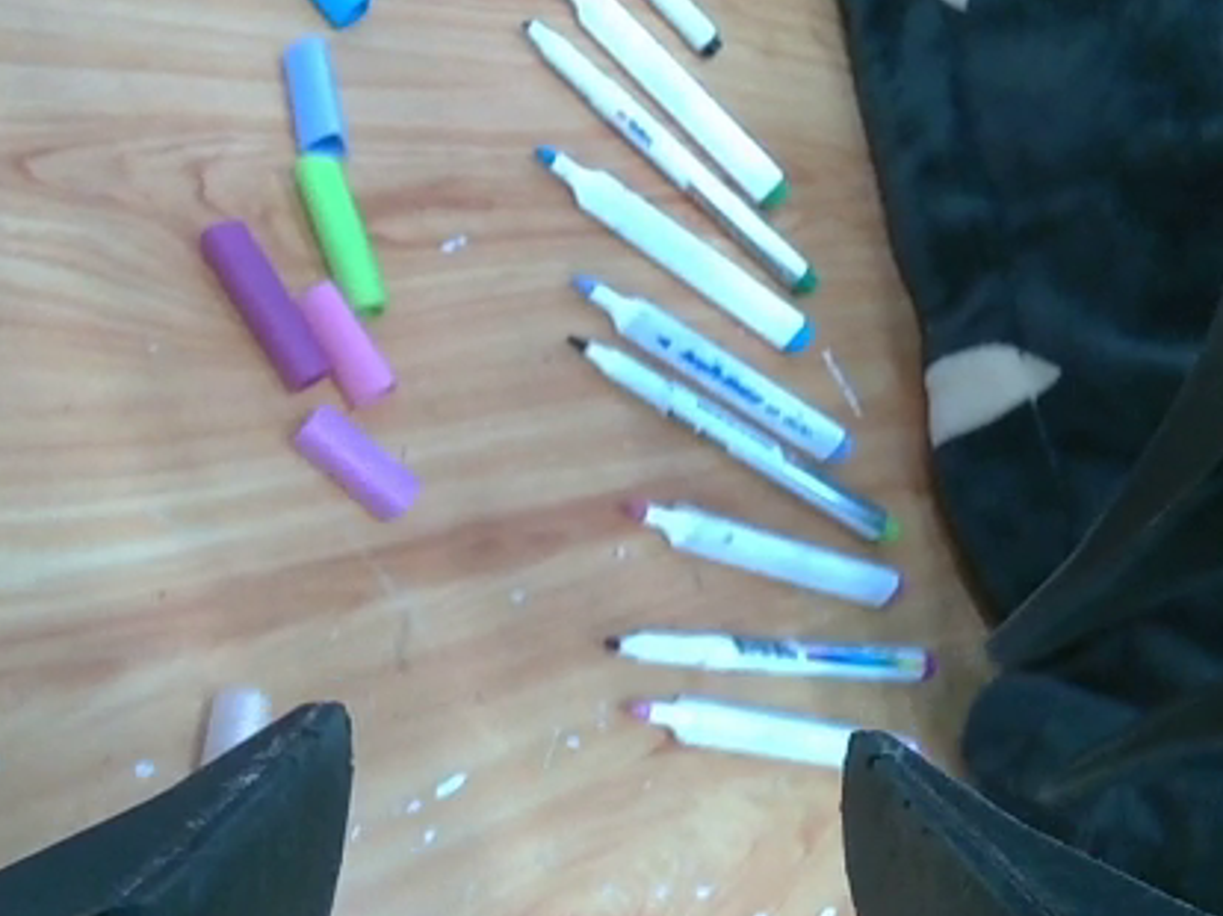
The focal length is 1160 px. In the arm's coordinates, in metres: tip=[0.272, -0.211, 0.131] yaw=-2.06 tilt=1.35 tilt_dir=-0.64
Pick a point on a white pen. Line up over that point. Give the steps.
White pen: at (601, 13)
Spot straight below the gripper: (269, 879)
Gap right in the image ≈ 0.064 m
Gap up in the image ≈ 0.289 m
Image right, in the arm's axes = (cos(yaw), sin(yaw)) = (cos(-2.06), sin(-2.06)) = (-0.470, -0.883)
Image up, in the arm's axes = (-sin(yaw), cos(yaw)) = (0.883, -0.470)
Move = gap right × image right + gap up × image up = 0.064 × (-0.470, -0.883) + 0.289 × (0.883, -0.470) = (0.225, -0.192) m
Goal = tip + move = (0.272, -0.211) + (0.225, -0.192) = (0.497, -0.403) m
Distance to move = √(0.225² + (-0.192)²) = 0.296 m
Lined up before the move (within 0.02 m)? 0.296 ≥ 0.02, so no
